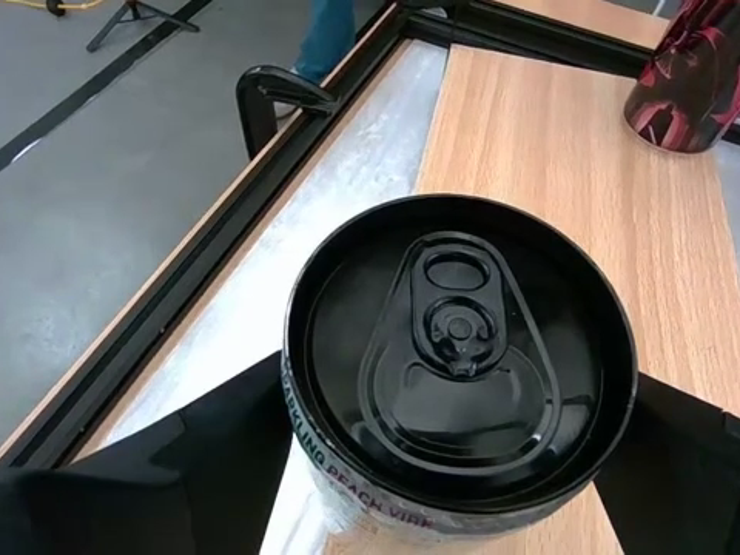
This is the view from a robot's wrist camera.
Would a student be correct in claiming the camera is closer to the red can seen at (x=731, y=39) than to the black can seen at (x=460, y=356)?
No.
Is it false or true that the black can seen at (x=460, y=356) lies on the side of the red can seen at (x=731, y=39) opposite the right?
True.
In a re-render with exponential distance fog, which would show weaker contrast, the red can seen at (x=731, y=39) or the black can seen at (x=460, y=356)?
The red can.
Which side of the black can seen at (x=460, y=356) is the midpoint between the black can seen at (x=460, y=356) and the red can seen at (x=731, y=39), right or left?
Right.
